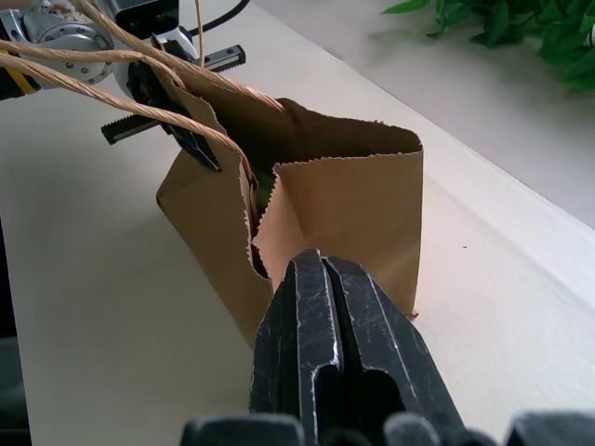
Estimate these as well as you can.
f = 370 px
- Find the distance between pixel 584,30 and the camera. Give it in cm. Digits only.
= 32.3
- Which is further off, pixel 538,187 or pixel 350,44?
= pixel 350,44
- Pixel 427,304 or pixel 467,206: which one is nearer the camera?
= pixel 427,304
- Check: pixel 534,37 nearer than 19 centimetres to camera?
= no
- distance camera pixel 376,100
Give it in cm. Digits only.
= 34.3
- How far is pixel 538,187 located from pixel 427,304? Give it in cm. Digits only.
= 14.6
